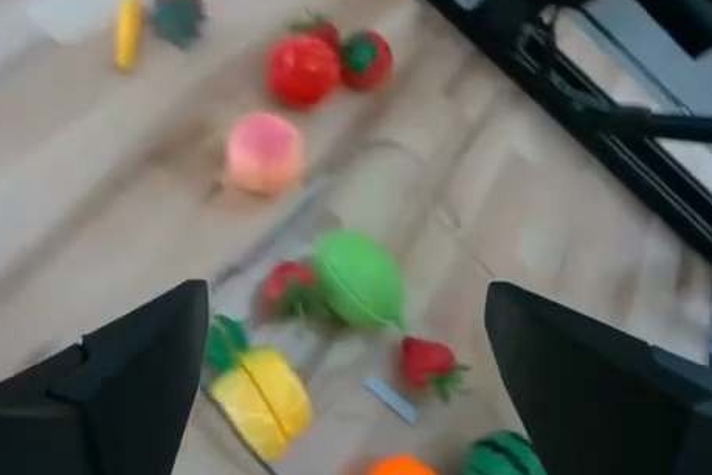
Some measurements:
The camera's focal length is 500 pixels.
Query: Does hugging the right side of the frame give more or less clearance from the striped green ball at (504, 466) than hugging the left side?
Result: less
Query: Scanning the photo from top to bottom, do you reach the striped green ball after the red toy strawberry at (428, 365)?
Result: yes
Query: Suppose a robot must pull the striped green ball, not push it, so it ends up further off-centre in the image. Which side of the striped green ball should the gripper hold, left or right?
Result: right
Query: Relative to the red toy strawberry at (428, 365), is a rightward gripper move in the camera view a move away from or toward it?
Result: toward
